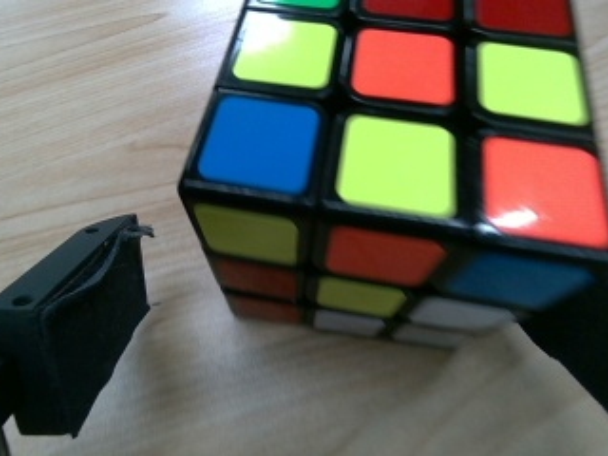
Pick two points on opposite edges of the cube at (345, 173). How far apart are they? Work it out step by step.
Actual size ≈ 5.2 cm
Opposite edges: (183, 173), (601, 173)
Size in pixels = 601 - 183 = 418 px
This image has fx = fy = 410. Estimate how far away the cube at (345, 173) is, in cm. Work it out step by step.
Depth = focal length * actual size / size in pixels = 410 * 5.2 / 418 = 5.1 cm
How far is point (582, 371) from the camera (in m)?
0.068
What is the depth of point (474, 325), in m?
0.073
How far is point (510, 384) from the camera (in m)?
0.096
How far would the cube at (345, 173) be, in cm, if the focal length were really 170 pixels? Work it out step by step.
Depth = focal length * actual size / size in pixels = 170 * 5.2 / 418 = 2.1 cm
